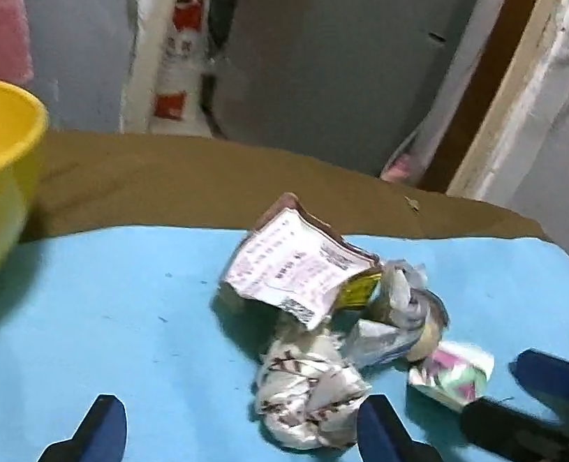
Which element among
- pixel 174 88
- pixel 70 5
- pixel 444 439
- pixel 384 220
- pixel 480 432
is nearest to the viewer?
pixel 480 432

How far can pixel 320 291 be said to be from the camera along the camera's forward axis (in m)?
0.145

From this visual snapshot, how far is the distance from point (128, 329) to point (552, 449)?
15.1 centimetres

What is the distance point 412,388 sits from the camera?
0.165 metres

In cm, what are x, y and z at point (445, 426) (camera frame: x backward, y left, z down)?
(-15.5, -6.9, 7.8)

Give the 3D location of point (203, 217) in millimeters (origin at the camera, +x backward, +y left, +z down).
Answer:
(-199, 38, -7)

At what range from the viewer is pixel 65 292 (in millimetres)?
143

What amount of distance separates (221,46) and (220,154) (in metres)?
1.320

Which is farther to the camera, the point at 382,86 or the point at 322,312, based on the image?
the point at 382,86

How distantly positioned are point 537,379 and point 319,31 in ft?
3.163

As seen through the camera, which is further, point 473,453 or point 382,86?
point 382,86

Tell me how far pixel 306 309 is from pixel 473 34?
3.955 ft

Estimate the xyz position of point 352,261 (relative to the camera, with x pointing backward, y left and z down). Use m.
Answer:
(-0.163, -0.026, 0.011)

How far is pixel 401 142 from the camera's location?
1241mm

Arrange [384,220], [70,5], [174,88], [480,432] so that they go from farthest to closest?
[174,88]
[70,5]
[384,220]
[480,432]

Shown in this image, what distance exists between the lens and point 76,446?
3.07 inches

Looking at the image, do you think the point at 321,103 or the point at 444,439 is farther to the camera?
the point at 321,103

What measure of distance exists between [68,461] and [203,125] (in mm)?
1520

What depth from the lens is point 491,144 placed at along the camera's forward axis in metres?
0.852

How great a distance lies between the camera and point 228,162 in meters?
0.242

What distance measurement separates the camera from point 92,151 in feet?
0.721

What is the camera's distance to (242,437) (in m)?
0.123
